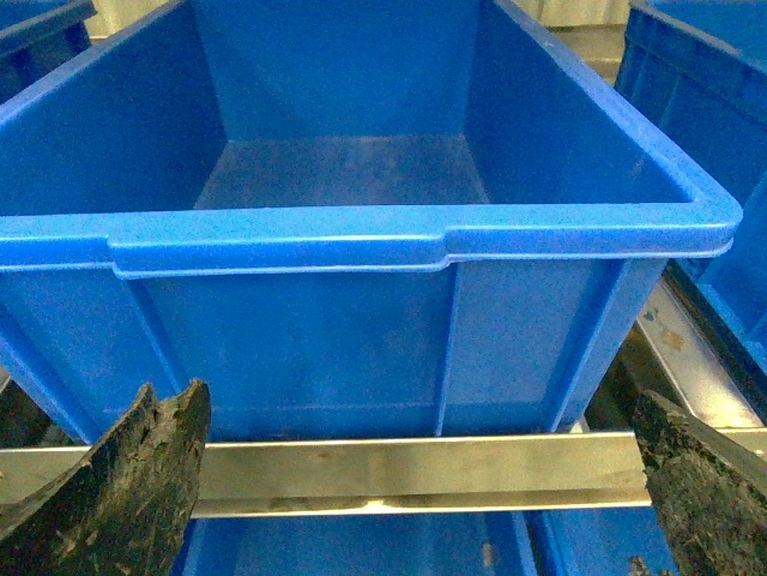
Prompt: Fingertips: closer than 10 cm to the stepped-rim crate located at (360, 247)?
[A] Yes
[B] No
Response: A

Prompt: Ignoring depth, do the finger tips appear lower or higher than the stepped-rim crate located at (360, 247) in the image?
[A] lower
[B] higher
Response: A

